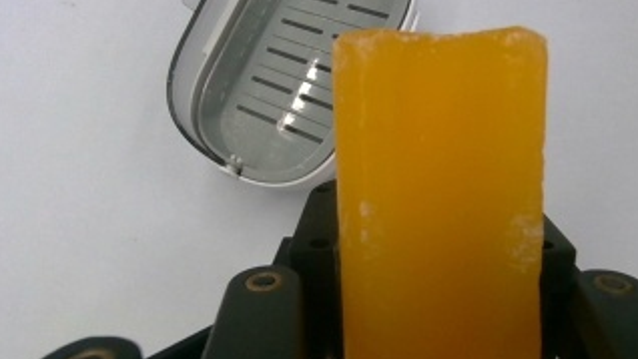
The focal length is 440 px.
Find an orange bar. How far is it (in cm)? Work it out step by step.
Position in the image: (440, 95)
Edges: (342, 247), (540, 247)
Apparent size = 540 - 342 = 198 px
Actual size ≈ 3.4 cm
Distance = focal length * actual size / apparent size = 440 * 3.4 / 198 = 7.6 cm
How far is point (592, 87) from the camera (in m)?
0.235
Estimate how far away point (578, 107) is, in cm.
23.5
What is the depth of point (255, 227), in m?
0.240
